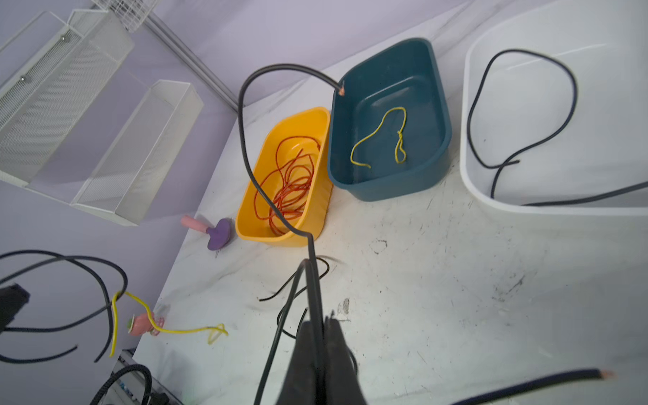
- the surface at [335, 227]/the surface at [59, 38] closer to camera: the surface at [335, 227]
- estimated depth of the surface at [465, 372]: 23.0 centimetres
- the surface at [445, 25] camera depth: 44.1 centimetres
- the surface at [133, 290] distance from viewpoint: 58.0 centimetres
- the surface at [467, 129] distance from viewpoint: 25.6 centimetres
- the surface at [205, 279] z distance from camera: 50.8 centimetres
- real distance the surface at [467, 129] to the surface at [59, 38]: 76.6 centimetres
